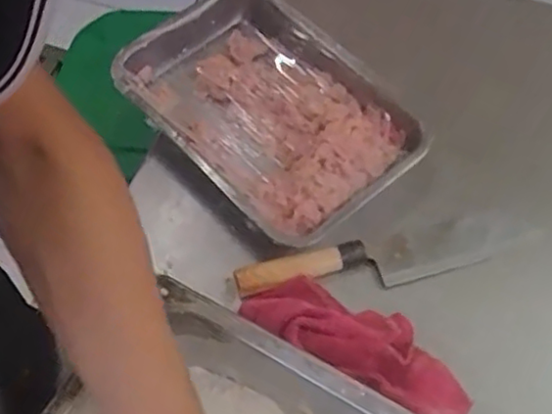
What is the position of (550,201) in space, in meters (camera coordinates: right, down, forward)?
(0.346, -0.006, 0.871)

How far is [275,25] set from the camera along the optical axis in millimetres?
778

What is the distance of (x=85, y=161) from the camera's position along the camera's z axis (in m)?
0.377

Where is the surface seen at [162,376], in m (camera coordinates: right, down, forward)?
(-0.068, 0.102, 0.391)

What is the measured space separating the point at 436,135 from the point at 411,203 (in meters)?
0.208

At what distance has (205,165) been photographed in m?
0.657

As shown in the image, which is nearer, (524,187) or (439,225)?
(439,225)

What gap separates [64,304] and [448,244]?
1.428 feet

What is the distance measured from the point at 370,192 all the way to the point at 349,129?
0.073 metres

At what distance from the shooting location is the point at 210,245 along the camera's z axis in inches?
27.79

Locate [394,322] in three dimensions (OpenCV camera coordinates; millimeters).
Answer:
(107, 105, 604)

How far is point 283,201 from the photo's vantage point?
65.5 centimetres

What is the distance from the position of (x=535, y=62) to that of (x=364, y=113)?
241mm

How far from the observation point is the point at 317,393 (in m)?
0.464

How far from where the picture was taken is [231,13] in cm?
78.1

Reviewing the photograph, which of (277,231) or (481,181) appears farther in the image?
(481,181)

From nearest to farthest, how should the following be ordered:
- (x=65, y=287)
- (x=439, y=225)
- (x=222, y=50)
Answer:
(x=65, y=287), (x=439, y=225), (x=222, y=50)

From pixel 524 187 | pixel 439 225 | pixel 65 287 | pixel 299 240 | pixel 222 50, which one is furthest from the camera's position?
pixel 524 187

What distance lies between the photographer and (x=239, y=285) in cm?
62.9

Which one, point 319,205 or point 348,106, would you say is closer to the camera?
point 319,205

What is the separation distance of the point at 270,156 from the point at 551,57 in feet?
1.226

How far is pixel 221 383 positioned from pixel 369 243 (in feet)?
0.717

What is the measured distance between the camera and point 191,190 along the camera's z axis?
0.713m
